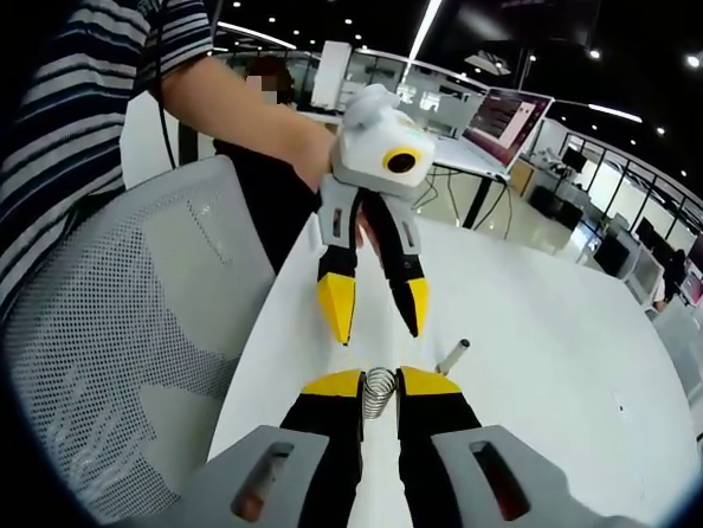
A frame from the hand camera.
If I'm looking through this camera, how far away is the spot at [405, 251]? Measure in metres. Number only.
0.194
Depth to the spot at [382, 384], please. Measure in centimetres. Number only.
11.4
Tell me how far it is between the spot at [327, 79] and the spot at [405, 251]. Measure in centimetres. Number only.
550.0
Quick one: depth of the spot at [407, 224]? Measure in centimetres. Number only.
21.1
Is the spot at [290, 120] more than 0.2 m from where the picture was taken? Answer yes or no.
yes
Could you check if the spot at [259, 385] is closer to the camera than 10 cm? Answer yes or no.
no
